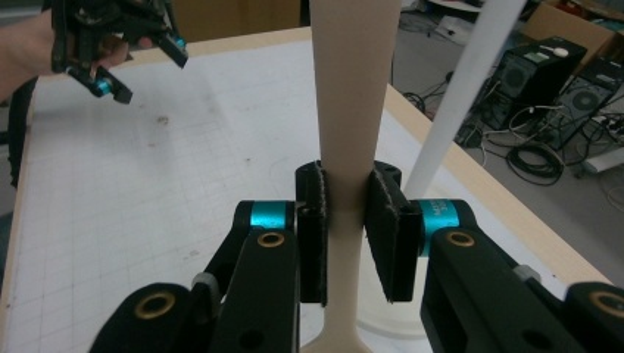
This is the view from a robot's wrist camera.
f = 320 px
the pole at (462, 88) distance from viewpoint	20.3 cm.
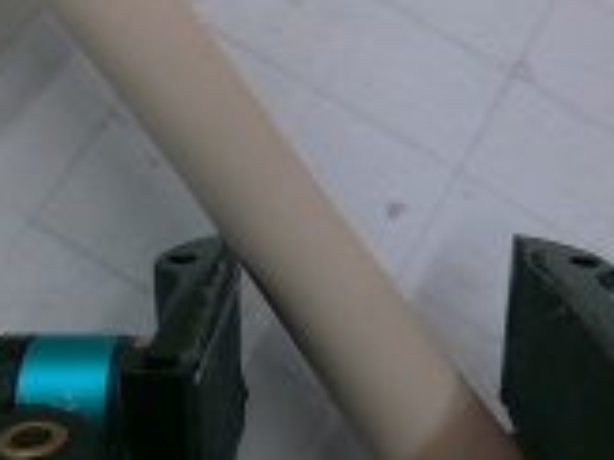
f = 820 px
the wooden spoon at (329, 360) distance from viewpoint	8.3 cm.
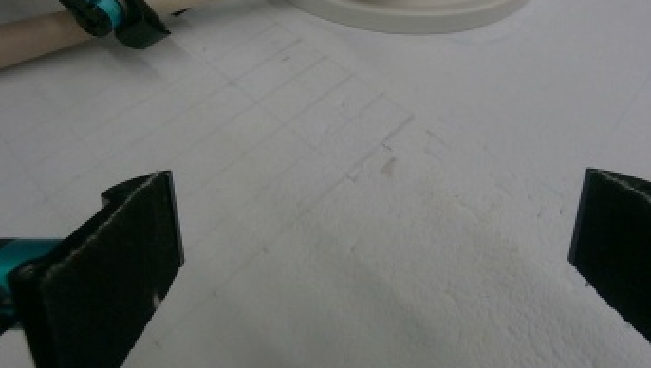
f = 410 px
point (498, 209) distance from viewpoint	17.0 cm.
